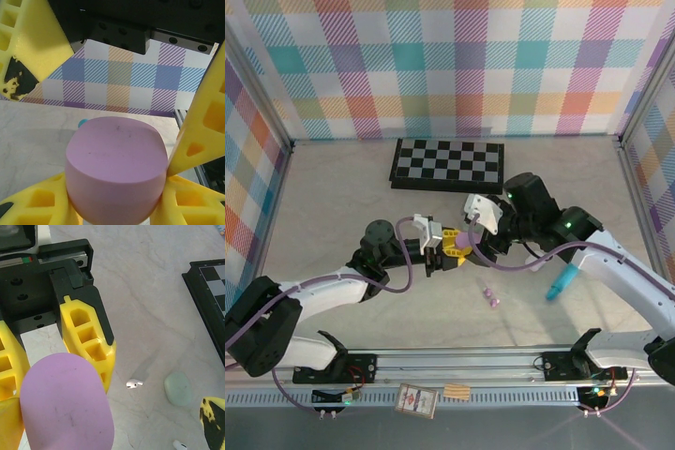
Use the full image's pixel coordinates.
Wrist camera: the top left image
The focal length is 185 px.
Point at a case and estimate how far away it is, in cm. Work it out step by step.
Pixel: (115, 164)
Edges: (64, 170), (166, 170)
Size in the image = 166 - 64 = 102 px
Physical size: about 3.6 cm
Depth = focal length * physical size / size in the image = 185 * 3.6 / 102 = 6.5 cm
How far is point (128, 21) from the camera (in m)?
0.120
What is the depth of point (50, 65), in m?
0.121
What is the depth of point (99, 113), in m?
0.638
